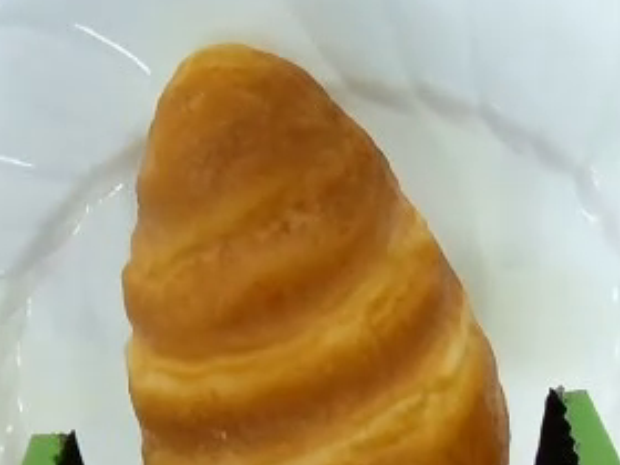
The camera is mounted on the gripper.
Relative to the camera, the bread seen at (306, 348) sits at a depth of 123mm.
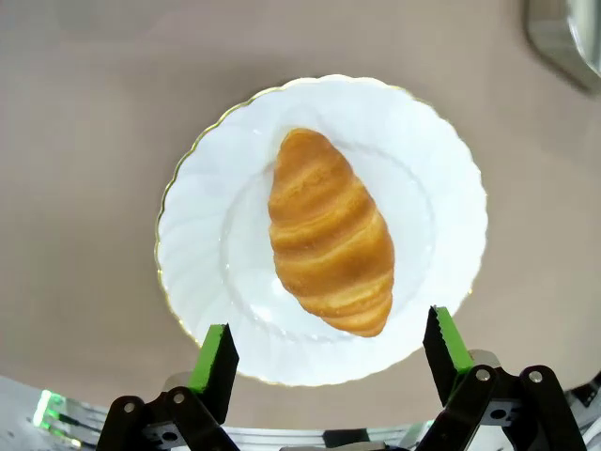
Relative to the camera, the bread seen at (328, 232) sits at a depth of 174mm.
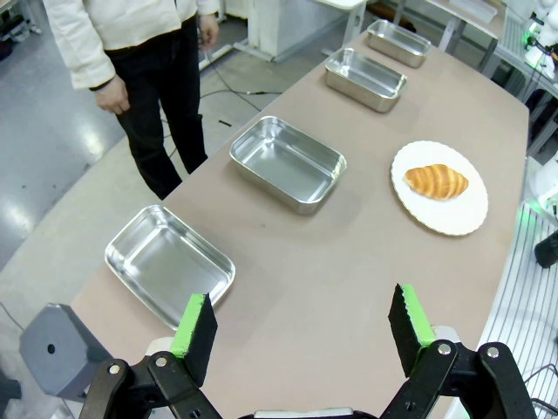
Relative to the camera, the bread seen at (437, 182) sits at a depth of 547mm.
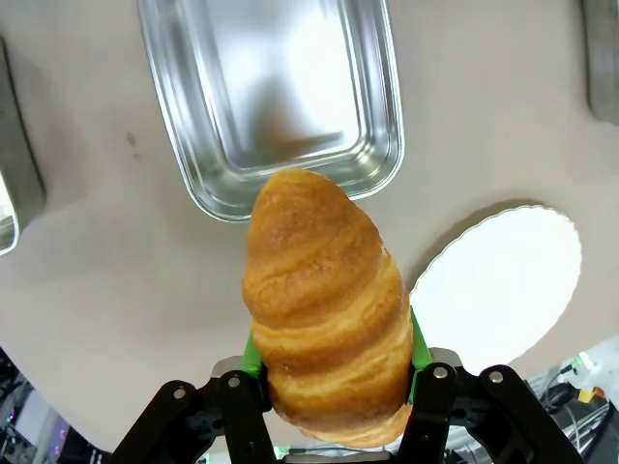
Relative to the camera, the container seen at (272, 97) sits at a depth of 222mm.
